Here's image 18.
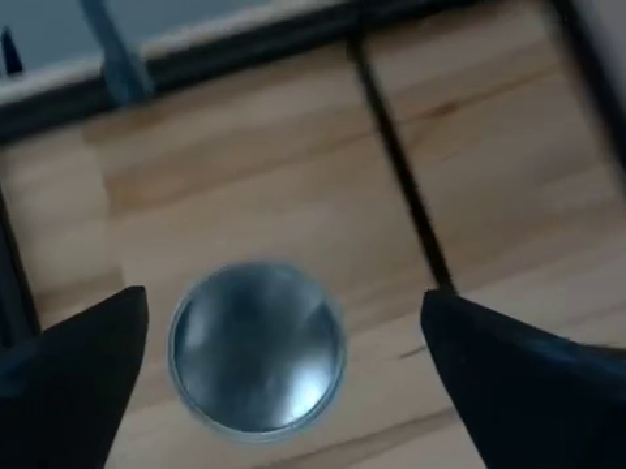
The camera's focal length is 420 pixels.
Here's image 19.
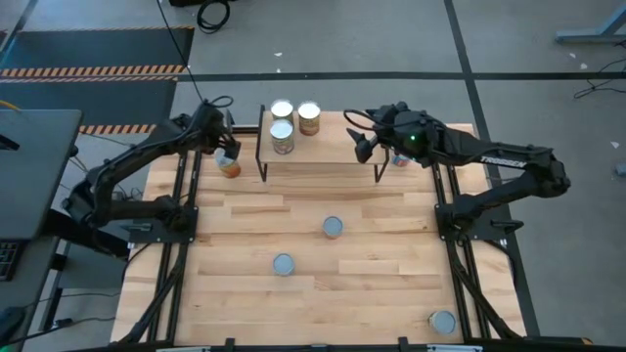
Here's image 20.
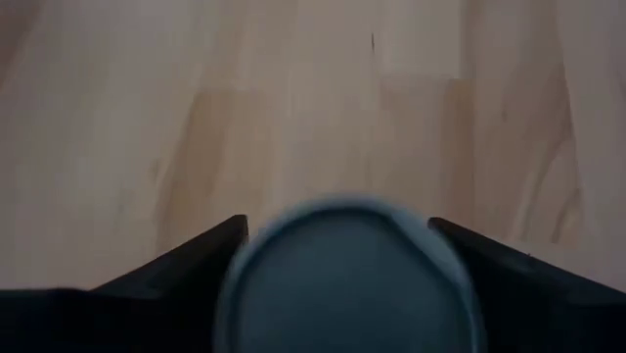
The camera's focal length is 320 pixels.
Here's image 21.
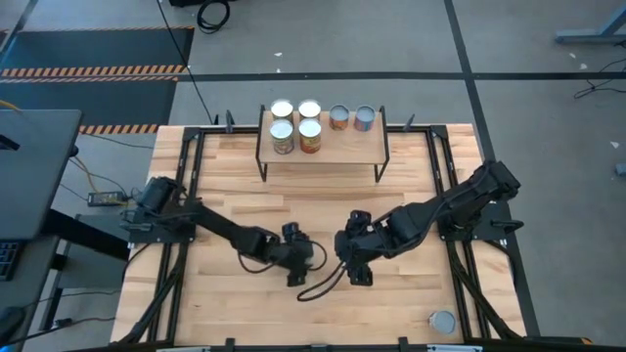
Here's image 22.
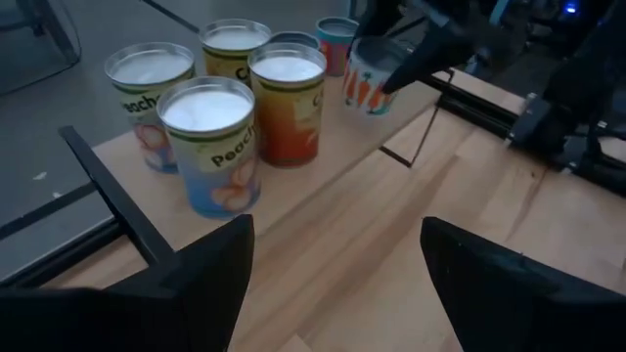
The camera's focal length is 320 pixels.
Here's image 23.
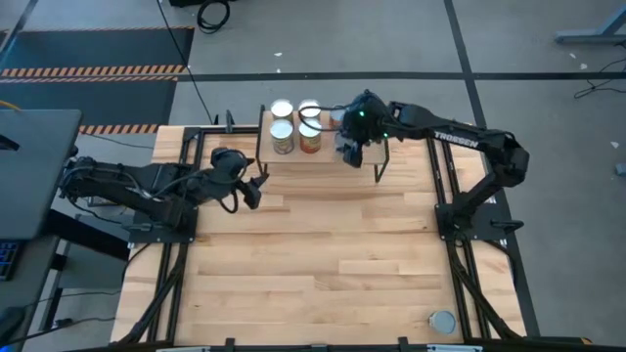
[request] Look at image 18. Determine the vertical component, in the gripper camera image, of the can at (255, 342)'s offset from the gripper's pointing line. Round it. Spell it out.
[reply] Down by four centimetres
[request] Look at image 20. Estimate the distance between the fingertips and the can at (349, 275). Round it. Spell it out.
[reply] Three centimetres
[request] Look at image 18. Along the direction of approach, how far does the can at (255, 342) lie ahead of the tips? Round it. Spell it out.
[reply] Four centimetres
